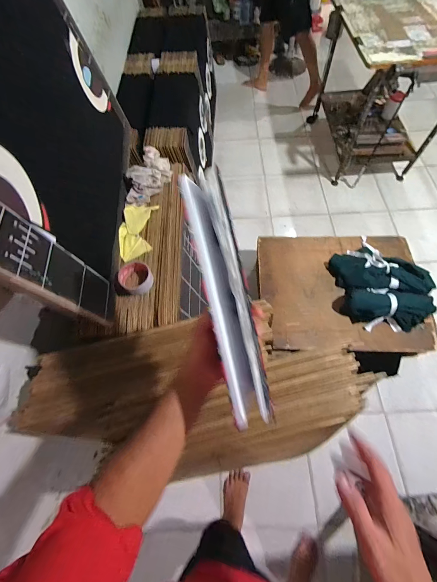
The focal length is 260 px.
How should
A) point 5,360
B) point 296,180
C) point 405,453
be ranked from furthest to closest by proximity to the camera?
1. point 296,180
2. point 405,453
3. point 5,360

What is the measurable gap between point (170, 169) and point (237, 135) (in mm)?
1583

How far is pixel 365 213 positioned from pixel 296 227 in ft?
1.62

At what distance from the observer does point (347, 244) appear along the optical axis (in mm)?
1399

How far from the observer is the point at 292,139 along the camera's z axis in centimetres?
206.4

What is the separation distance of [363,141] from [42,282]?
191.3cm

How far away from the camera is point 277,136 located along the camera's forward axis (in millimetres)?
2097

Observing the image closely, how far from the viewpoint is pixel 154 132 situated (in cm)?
128.3

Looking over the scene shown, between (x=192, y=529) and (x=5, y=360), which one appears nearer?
(x=5, y=360)

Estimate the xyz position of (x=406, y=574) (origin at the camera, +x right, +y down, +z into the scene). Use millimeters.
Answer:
(188, 280, 278)

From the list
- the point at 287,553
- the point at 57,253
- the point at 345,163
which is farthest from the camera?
the point at 345,163

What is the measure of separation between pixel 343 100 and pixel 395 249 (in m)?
1.27

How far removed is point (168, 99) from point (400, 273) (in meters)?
1.53

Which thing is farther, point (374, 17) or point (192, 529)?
point (374, 17)

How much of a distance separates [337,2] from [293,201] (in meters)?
1.17

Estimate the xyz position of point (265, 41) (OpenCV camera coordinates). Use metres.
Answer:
(0.392, -2.083, 2.032)

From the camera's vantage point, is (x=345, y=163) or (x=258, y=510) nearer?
(x=258, y=510)

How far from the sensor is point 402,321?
1.18 meters

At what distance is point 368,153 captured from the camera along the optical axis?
161.4cm

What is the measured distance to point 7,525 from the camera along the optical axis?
0.69m

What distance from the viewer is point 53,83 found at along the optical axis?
1.833ft

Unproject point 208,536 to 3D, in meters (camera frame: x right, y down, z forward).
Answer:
(-0.029, 0.745, 0.857)

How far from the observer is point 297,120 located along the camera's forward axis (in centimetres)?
207.7
